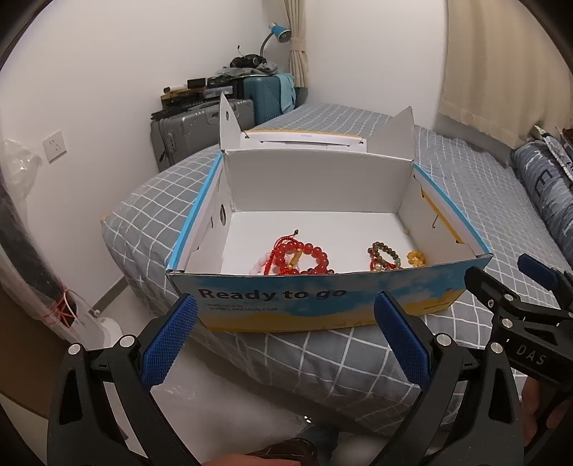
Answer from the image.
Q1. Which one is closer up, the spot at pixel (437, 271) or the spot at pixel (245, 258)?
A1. The spot at pixel (437, 271)

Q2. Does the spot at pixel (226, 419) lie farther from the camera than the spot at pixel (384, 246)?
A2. Yes

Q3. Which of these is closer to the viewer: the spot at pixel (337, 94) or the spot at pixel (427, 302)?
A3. The spot at pixel (427, 302)

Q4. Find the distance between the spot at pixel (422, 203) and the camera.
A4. 12.6 inches

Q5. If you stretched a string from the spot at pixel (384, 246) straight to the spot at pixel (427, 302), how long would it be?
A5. 5.1 inches

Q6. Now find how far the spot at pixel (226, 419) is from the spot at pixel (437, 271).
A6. 31.1 inches

